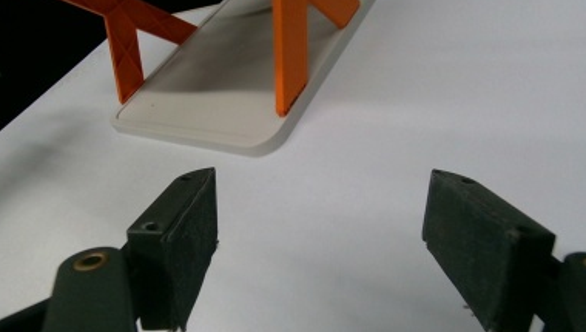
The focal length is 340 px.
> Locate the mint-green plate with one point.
No mint-green plate in this image.
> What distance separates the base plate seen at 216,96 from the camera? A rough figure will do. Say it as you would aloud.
Thirty-one centimetres.
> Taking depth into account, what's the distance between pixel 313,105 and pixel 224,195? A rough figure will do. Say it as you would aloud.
Ten centimetres.
